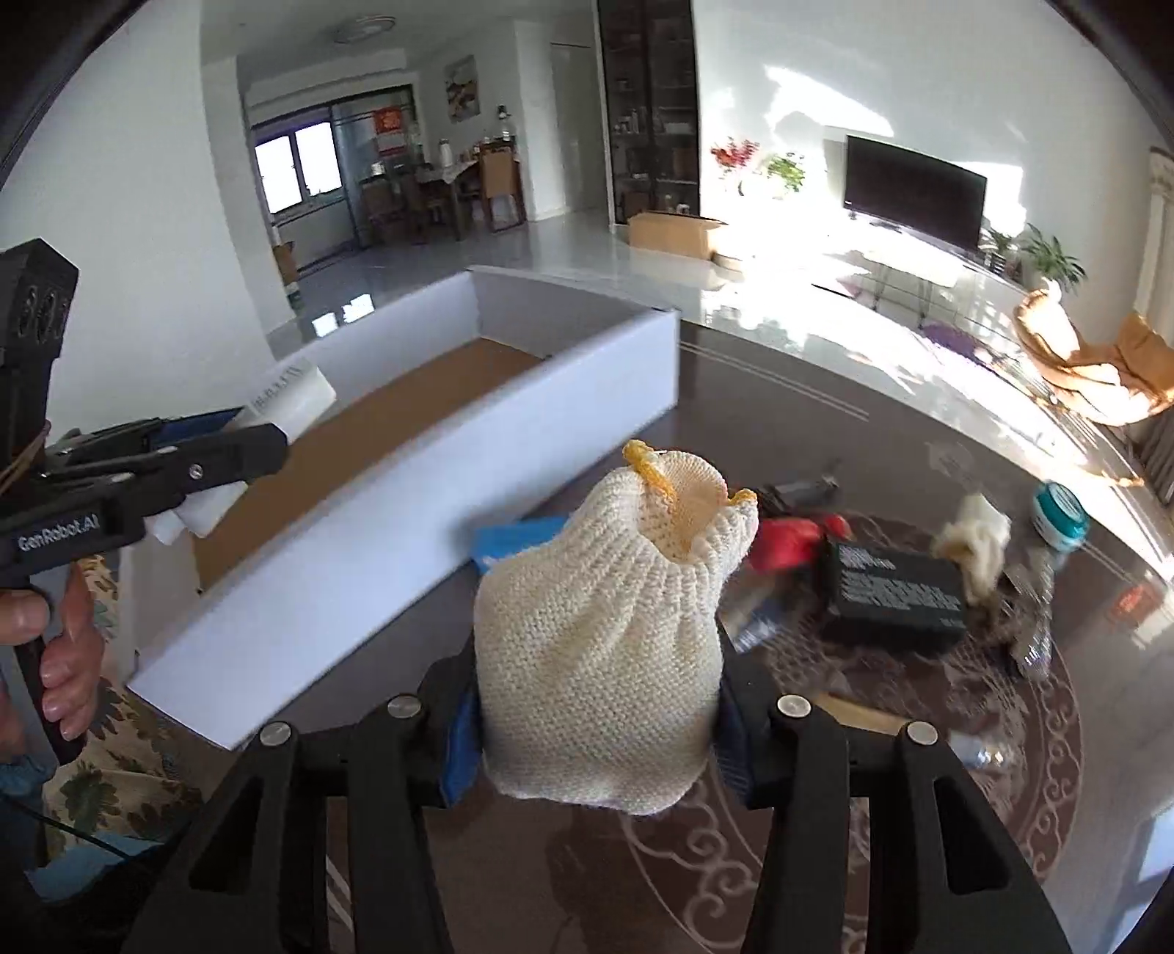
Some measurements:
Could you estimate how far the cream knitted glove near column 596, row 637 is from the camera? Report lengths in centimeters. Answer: Roughly 8.5cm
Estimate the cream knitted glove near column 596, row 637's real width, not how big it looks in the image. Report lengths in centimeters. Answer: Roughly 5.3cm
